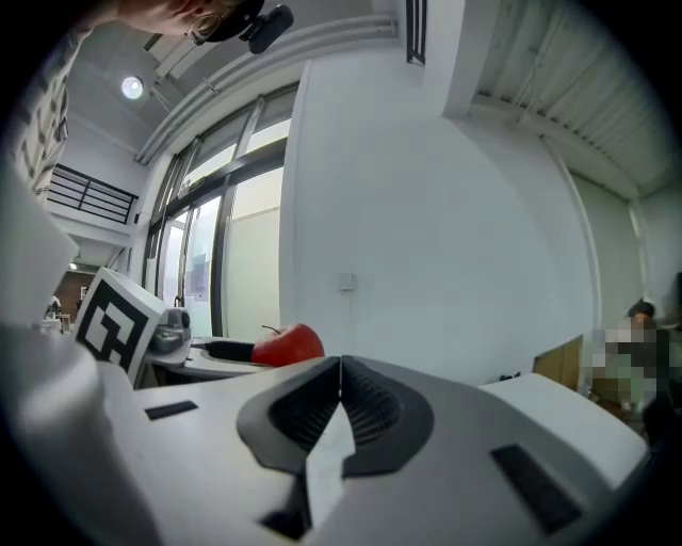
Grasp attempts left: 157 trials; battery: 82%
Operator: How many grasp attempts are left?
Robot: 157 trials
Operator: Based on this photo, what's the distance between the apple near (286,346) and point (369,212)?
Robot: 76.4 cm
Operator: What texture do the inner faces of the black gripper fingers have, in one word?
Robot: Ridged
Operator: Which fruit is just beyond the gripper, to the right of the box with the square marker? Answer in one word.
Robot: Apple
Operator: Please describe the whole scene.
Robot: A grey gripper with black fingers fills the lower part of a wide, round-edged view of a bright indoor space. Beyond it are a red apple and a white box with a black and white square marker, with tall windows and a plain white wall behind. Part of a person leans in at the top left, and a blurred figure is at the far right.
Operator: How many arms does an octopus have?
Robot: Eight arms
